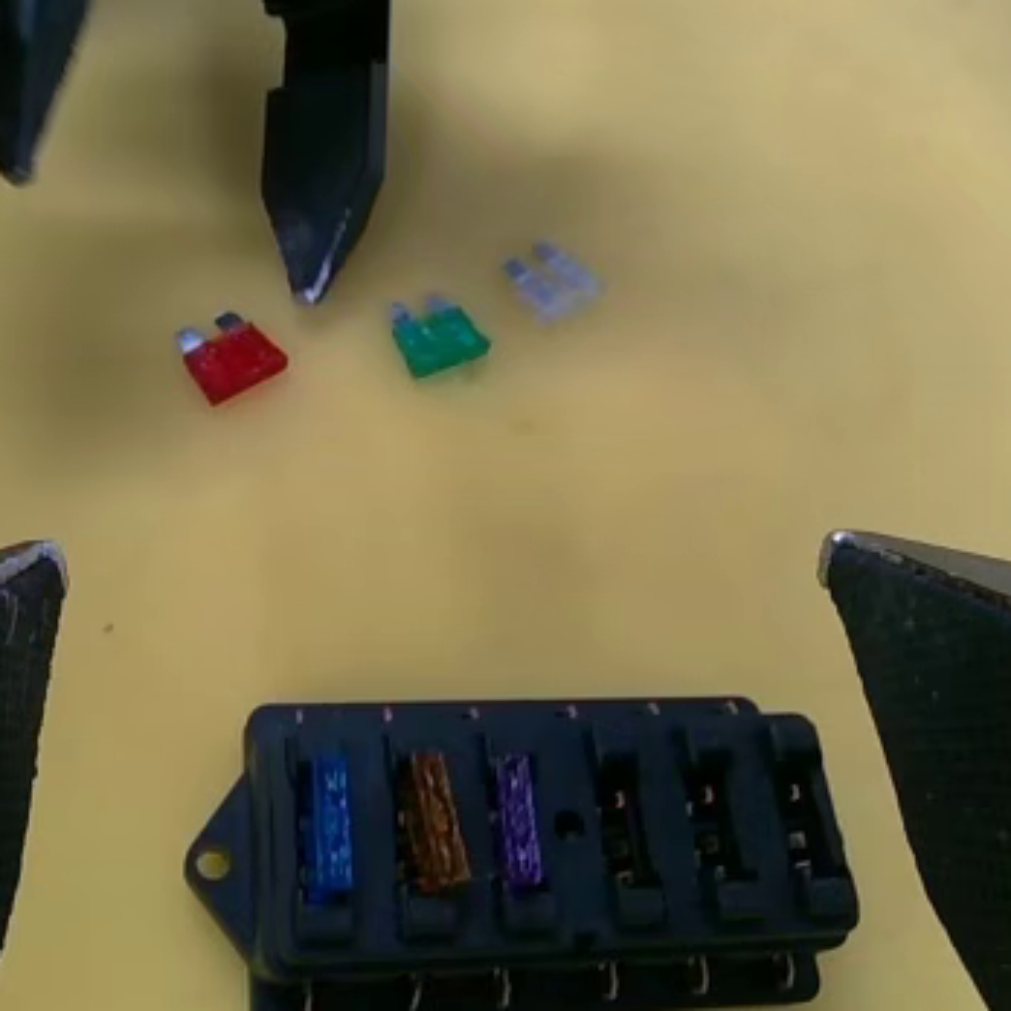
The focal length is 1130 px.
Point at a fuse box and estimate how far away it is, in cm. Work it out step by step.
Location: (576, 913)
Endpoints: (187, 873), (840, 852)
Apparent size = sqrt((840 - 187)**2 + (873 - 852)**2) = 653 px
True size ~ 10.2 cm
Distance from the camera = focal length * true size / apparent size = 1130 * 10.2 / 653 = 17.7 cm
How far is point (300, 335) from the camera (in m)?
0.240
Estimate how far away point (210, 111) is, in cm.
26.3
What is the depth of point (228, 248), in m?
0.247
